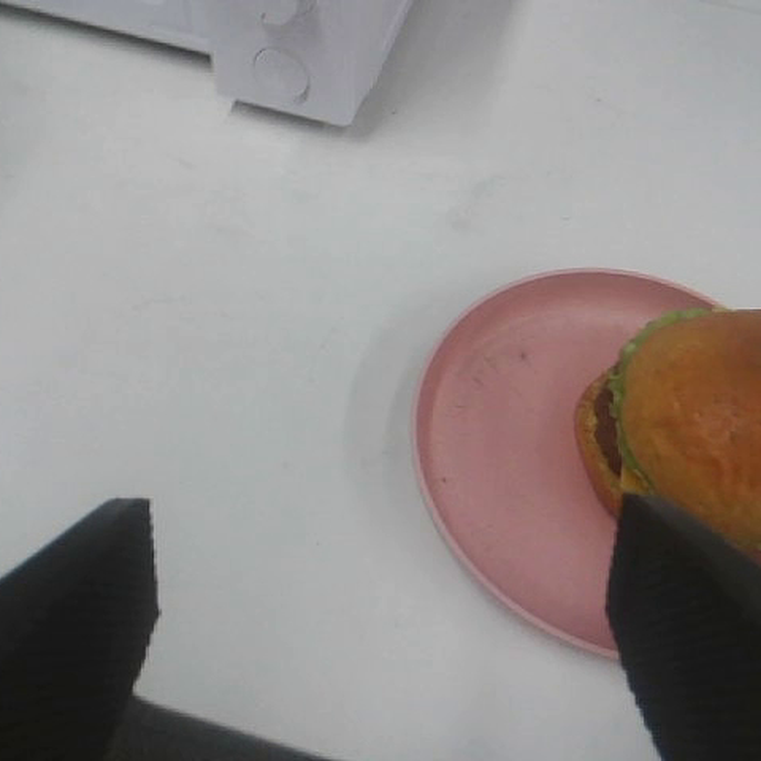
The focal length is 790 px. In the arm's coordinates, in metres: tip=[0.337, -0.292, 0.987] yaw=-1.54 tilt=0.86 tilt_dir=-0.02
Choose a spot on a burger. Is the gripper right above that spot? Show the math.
Burger: pixel (731, 425)
Where the gripper would land: (333, 697)
Offset right in the image ≈ 0.154 m
Offset up in the image ≈ 0.093 m
Image right, in the arm's axes = (cos(yaw), sin(yaw)) = (cos(-1.54), sin(-1.54)) = (0.031, -1.000)
Image up, in the arm's axes = (-sin(yaw), cos(yaw)) = (1.000, 0.031)
Move = offset right × image right + offset up × image up = 0.154 × (0.031, -1.000) + 0.093 × (1.000, 0.031) = (0.098, -0.151) m
New position = tip + move = (0.337, -0.292) + (0.098, -0.151) = (0.435, -0.443) m
Distance to move = √(0.098² + (-0.151)²) = 0.180 m
Lined up (within 0.02 m)? 0.180 ≥ 0.02, so no
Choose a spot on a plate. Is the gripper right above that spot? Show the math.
Plate: pixel (501, 436)
Where the gripper would land: (333, 697)
Offset right in the image ≈ 0.083 m
Offset up in the image ≈ 0.123 m
Image right, in the arm's axes = (cos(yaw), sin(yaw)) = (cos(-1.54), sin(-1.54)) = (0.031, -1.000)
Image up, in the arm's axes = (-sin(yaw), cos(yaw)) = (1.000, 0.031)
Move = offset right × image right + offset up × image up = 0.083 × (0.031, -1.000) + 0.123 × (1.000, 0.031) = (0.126, -0.079) m
New position = tip + move = (0.337, -0.292) + (0.126, -0.079) = (0.463, -0.371) m
Distance to move = √(0.126² + (-0.079)²) = 0.149 m
Lined up (within 0.02 m)? 0.149 ≥ 0.02, so no
